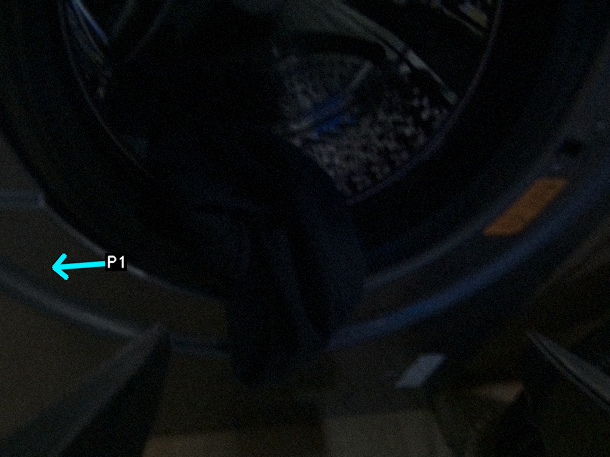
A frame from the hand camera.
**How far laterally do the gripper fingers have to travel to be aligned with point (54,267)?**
left: 18.8 cm

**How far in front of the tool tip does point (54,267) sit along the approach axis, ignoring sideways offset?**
18.6 cm

